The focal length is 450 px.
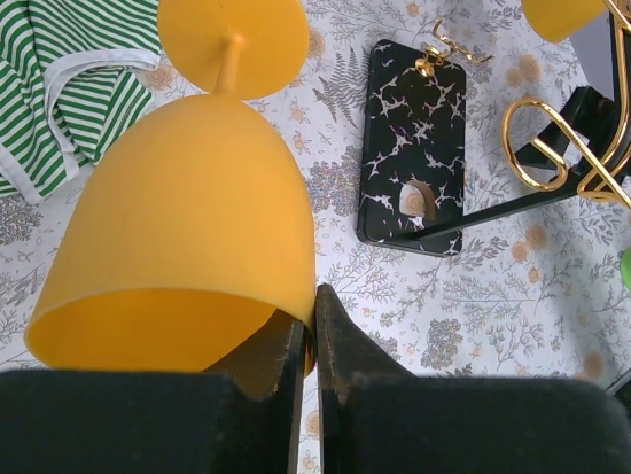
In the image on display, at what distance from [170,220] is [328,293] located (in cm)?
5.0

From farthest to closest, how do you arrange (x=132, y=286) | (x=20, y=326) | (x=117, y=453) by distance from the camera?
(x=20, y=326) > (x=132, y=286) > (x=117, y=453)

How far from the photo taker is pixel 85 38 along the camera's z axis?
432 millimetres

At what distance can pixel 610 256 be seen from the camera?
0.684 m

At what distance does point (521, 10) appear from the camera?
69.3 centimetres

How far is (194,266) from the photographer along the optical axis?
10.1 cm

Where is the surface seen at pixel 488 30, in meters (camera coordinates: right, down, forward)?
(0.258, -0.309, 0.659)

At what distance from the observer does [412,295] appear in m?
0.542

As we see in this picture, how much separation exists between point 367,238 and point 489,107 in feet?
0.964

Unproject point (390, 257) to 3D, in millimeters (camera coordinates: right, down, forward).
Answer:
(91, 25, 539)

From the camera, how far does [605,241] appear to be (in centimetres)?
68.3

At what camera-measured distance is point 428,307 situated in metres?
0.547

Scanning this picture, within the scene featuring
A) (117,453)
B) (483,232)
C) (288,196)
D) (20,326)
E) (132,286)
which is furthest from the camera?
(483,232)

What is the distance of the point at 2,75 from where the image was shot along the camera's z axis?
393mm

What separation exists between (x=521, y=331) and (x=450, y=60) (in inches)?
15.21

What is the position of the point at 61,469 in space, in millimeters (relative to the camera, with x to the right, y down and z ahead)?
(-18, 16, 31)

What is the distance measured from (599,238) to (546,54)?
30.1 centimetres

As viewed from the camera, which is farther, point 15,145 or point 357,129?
point 357,129

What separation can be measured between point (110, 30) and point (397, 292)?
420mm

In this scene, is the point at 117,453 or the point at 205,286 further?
the point at 205,286

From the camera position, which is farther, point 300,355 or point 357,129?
point 357,129

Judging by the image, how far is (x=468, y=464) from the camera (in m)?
0.031

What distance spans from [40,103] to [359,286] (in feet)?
1.203
